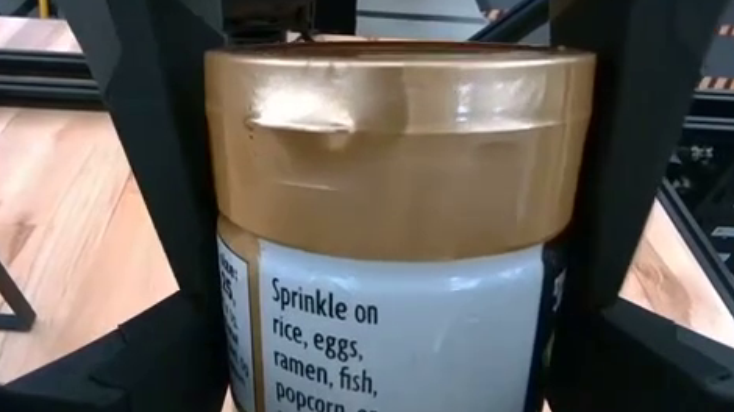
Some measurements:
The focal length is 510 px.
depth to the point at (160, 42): 7 centimeters
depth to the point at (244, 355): 8 centimeters
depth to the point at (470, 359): 7 centimeters
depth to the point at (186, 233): 8 centimeters
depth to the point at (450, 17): 236 centimeters
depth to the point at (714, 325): 36 centimeters
